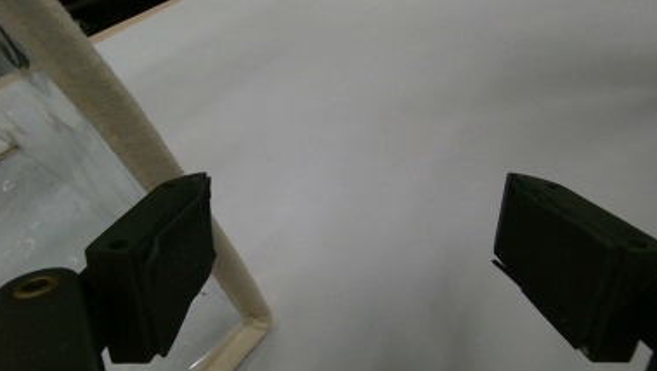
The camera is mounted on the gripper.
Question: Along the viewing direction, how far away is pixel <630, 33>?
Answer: approximately 28 cm

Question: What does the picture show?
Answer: Two dark gripper fingers are open above a plain white surface, with a clear plastic item trimmed in beige fabric on the left.

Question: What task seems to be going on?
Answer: The open gripper may be about to grasp or move the clear item with beige trim, though the exact task isn't clear.

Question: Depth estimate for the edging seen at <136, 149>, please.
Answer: approximately 9 cm

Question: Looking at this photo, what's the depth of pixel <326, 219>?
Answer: approximately 18 cm

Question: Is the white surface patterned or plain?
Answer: It looks plain, with only soft shadows across it.

